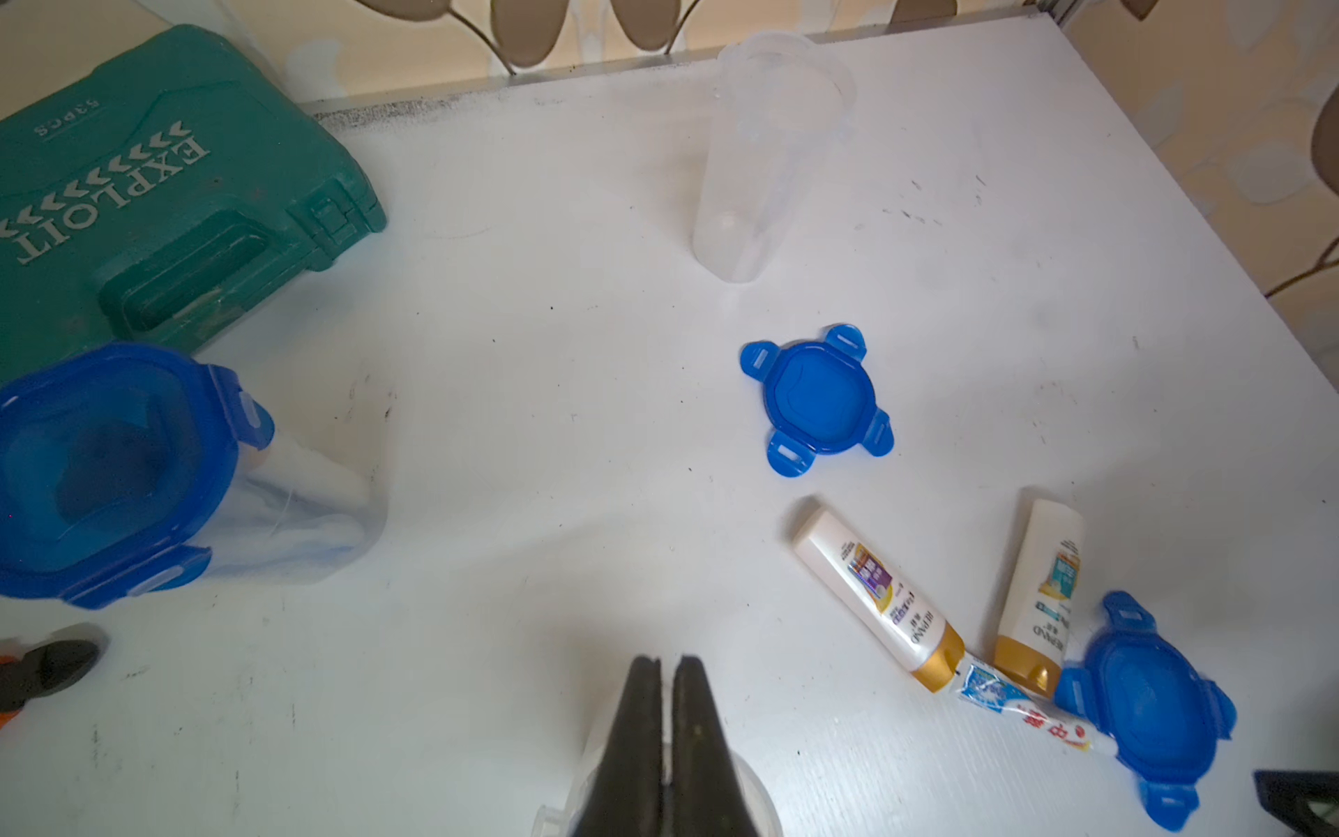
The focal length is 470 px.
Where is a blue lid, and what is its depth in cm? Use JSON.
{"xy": [825, 416], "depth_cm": 34.8}
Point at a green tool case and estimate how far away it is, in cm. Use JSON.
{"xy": [178, 190], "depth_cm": 29.9}
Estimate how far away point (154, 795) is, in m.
0.246
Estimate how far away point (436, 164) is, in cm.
39.3
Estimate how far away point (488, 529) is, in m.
0.305
